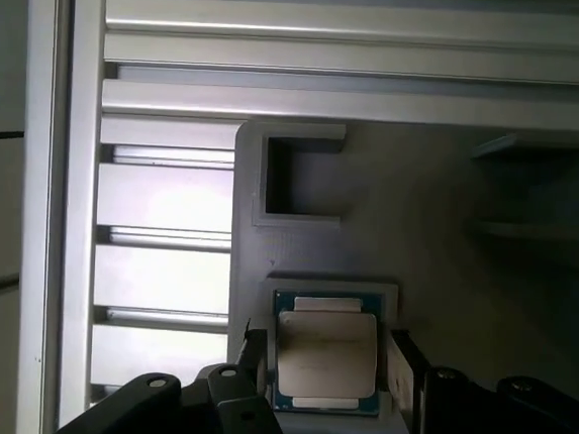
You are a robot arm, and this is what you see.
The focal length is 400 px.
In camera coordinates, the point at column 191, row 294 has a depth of 194 millimeters.
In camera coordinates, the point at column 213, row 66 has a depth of 189 millimeters.
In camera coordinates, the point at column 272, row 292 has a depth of 175 millimeters.
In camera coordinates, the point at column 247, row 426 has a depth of 82 millimeters.
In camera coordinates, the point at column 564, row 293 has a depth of 164 millimeters.
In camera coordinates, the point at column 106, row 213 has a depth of 194 millimeters.
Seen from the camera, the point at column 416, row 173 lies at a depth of 180 millimeters.
